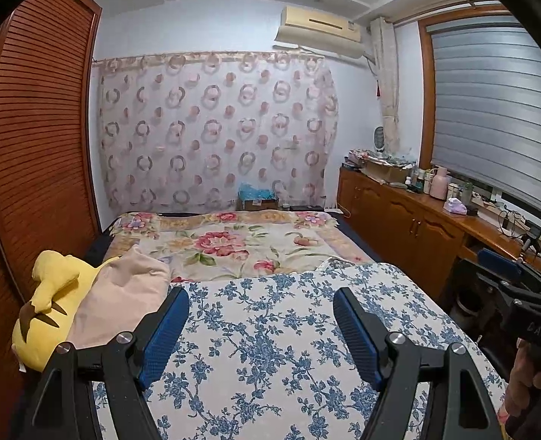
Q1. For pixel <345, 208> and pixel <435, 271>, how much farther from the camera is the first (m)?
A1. About 1.07 m.

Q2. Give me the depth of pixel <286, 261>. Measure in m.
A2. About 1.01 m.

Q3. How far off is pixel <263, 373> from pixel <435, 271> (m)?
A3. About 1.34 m.

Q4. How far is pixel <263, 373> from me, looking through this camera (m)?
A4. About 0.26 m.

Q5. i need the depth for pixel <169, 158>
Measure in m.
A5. About 1.84 m.

